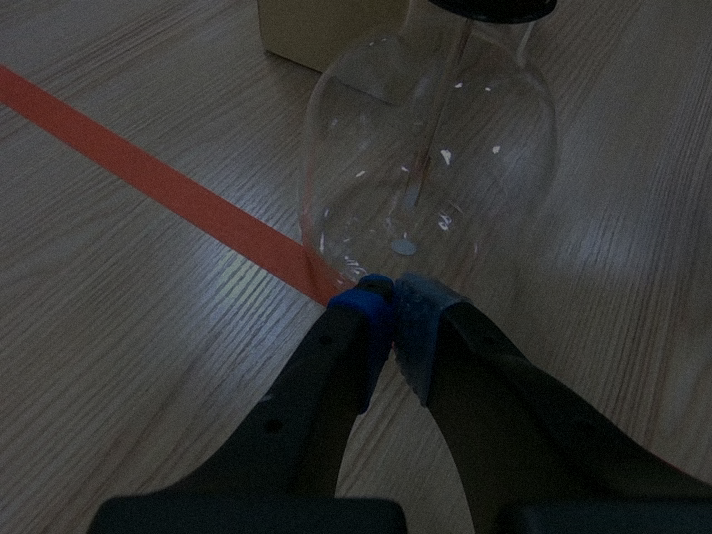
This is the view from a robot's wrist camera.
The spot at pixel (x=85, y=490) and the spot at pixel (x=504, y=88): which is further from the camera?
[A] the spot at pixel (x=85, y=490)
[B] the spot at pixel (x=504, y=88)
[B]
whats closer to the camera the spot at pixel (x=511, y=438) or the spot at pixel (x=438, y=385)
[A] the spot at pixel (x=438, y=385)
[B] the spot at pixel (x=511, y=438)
[B]
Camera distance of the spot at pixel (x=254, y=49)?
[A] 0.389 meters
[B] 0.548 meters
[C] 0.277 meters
[C]
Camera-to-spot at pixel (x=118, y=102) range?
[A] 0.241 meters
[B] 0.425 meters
[A]
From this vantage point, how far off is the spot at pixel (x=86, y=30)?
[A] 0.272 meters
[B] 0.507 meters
[A]
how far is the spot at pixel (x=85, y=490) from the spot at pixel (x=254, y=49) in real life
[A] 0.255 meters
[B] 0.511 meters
[A]
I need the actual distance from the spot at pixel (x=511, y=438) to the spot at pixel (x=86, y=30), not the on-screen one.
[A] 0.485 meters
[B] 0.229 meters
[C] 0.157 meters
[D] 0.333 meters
[D]
